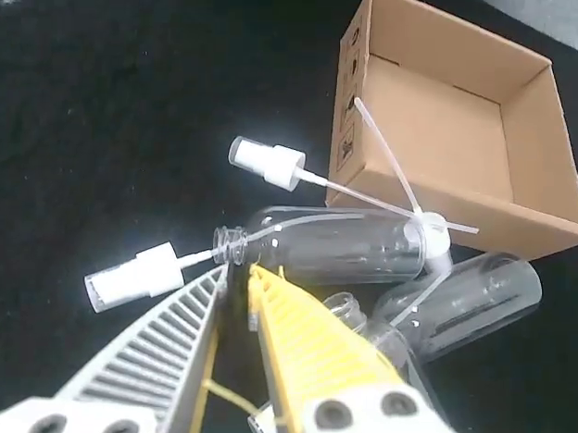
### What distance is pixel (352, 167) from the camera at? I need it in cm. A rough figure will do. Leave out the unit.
23

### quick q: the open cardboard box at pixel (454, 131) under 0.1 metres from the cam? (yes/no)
No

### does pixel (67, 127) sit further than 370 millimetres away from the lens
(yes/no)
No

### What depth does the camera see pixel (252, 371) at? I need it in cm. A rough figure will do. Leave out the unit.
21

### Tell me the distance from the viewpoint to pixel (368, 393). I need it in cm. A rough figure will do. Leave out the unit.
8

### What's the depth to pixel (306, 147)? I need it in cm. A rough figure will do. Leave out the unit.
28

